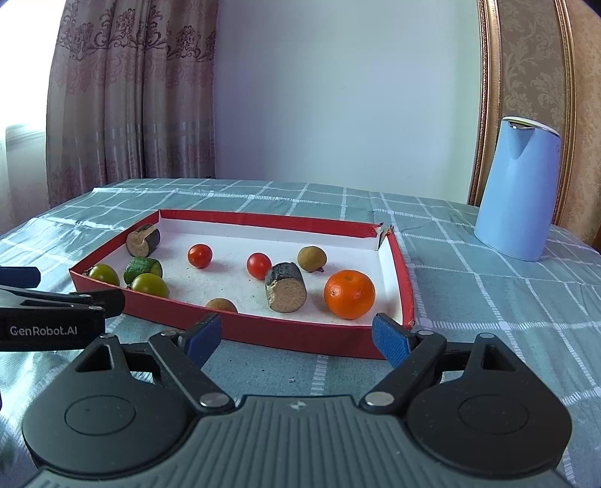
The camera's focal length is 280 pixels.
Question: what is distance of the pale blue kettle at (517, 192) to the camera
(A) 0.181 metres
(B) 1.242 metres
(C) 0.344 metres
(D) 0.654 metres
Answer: (C)

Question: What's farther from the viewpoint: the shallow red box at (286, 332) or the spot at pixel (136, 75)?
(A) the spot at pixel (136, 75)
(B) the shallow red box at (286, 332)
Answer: (A)

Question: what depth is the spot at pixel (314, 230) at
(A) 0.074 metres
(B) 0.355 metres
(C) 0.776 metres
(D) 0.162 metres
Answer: (B)

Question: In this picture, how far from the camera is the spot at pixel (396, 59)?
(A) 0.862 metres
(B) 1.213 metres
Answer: (A)

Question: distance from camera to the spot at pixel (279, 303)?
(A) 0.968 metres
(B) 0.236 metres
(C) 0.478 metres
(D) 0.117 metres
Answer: (B)

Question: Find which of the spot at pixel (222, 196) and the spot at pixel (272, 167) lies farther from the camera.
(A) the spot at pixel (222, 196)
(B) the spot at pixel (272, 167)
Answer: (B)

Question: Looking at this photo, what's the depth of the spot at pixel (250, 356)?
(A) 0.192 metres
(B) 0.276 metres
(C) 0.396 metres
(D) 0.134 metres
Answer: (A)

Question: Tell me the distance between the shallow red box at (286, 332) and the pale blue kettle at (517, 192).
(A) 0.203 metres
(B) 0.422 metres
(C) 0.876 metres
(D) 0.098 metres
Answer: (B)

